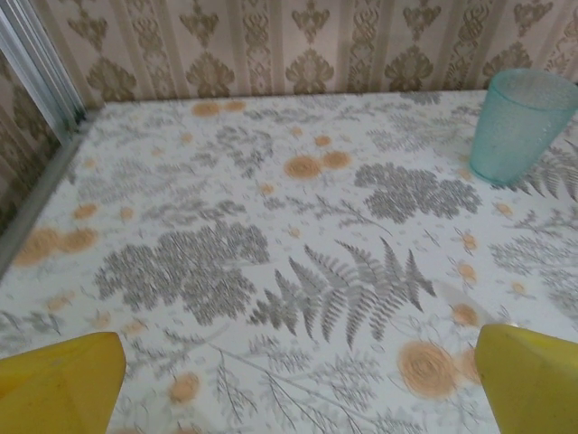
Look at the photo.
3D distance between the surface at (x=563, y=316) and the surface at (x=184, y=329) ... 30.2 cm.
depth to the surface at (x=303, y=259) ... 31.9 cm.
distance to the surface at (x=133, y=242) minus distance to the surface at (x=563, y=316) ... 5.9 cm.
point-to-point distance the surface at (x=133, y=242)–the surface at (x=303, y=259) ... 16.5 cm.
